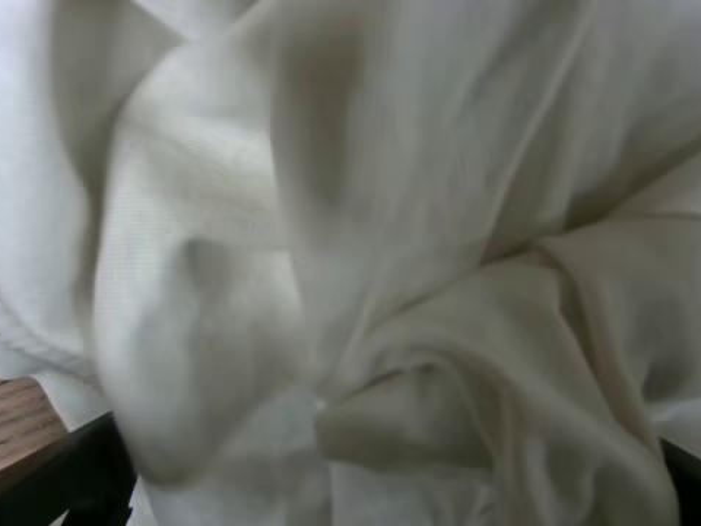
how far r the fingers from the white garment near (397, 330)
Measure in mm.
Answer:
About 24 millimeters from the white garment.
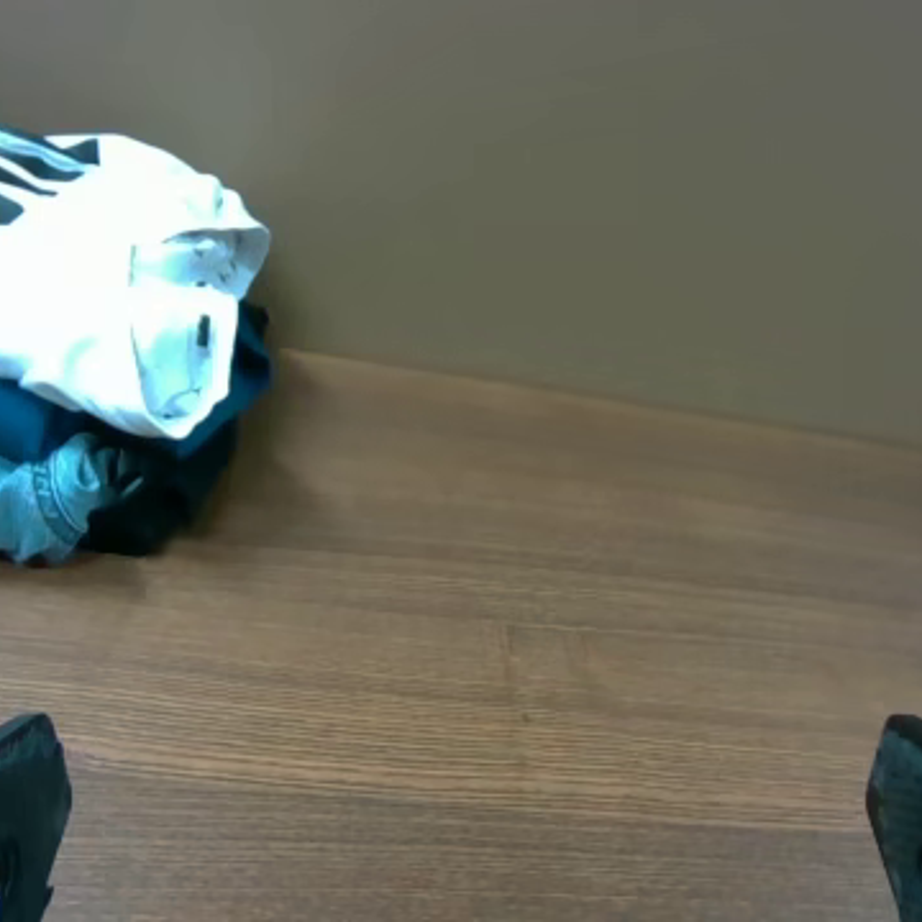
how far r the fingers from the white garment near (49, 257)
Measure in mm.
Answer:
About 344 millimeters from the white garment.
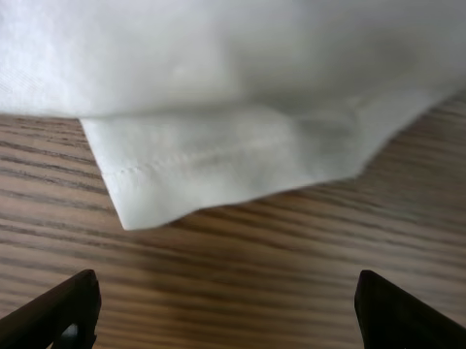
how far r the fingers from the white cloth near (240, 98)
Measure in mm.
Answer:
About 60 millimeters from the white cloth.
